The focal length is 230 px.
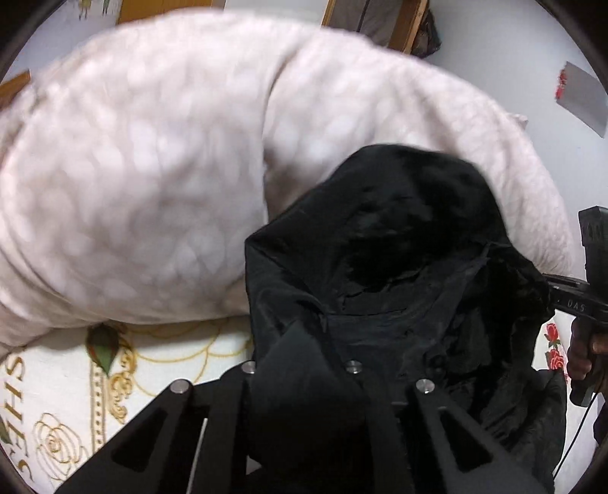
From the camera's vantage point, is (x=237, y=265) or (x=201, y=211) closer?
(x=201, y=211)

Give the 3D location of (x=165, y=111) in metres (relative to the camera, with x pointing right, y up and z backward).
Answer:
(-0.075, 0.082, -0.094)

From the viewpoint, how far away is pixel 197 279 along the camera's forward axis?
13.1cm

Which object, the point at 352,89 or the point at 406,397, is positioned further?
the point at 352,89

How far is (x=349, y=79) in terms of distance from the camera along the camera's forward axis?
139 mm

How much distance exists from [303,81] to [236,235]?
0.368ft

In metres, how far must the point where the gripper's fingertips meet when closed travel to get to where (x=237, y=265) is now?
0.05

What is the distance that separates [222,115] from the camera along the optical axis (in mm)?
102

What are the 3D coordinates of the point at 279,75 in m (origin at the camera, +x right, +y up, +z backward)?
(-0.014, 0.119, -0.116)

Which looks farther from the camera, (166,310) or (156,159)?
(166,310)

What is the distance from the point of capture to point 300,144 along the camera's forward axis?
12.1 cm

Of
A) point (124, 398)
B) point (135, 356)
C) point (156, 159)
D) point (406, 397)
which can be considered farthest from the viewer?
point (135, 356)

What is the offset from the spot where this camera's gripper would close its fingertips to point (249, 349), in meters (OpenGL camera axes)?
(-0.045, -0.043, -0.060)

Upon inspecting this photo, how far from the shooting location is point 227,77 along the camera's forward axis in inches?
4.03

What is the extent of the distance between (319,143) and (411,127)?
0.10m

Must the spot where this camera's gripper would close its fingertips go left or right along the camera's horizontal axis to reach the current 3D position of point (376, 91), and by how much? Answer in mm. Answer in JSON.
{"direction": "right", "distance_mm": 61}

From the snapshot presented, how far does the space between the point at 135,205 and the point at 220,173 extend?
0.05m

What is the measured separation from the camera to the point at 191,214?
111mm

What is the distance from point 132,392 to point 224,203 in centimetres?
17.6

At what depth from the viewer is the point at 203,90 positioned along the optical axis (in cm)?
9.9

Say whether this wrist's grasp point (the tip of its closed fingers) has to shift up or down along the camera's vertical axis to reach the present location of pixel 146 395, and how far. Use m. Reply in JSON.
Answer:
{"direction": "down", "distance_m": 0.078}

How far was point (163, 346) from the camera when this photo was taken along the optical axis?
17.1cm

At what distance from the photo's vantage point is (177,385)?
0.07m

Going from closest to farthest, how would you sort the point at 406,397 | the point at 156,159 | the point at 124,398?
the point at 406,397 → the point at 156,159 → the point at 124,398

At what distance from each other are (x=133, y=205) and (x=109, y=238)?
0.078ft

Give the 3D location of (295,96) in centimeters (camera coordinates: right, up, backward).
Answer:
(-0.3, 10.1, -11.8)

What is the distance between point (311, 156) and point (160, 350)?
19.5 cm
